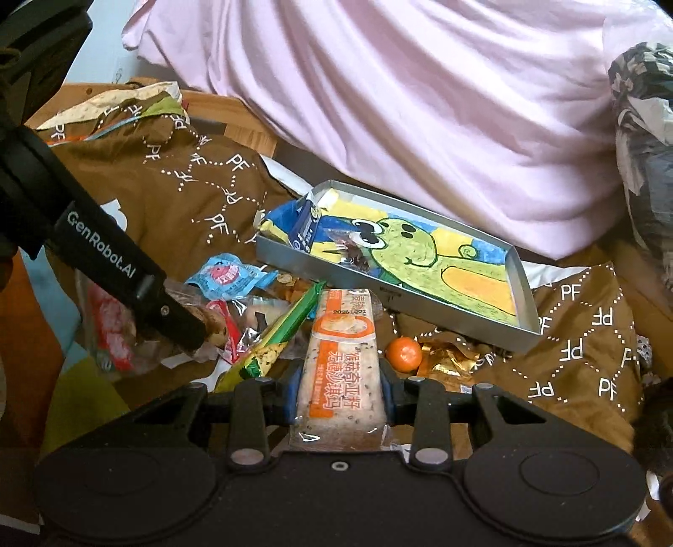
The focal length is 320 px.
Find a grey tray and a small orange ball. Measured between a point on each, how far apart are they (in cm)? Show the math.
Grey tray: pixel (400, 298), depth ≈ 32.7 cm
Small orange ball: pixel (403, 352), depth ≈ 27.7 cm
Difference in the image plane ≈ 4.8 cm
Depth difference = 32.7 − 27.7 = 5.0 cm
Distance = √(difference in the image plane² + depth difference²) = √(4.8² + 5.0²) = 6.9 cm
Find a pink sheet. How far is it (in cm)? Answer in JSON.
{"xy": [470, 109], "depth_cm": 44.7}
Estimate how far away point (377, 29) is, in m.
0.407
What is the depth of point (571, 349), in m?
0.306
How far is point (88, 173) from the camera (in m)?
0.271
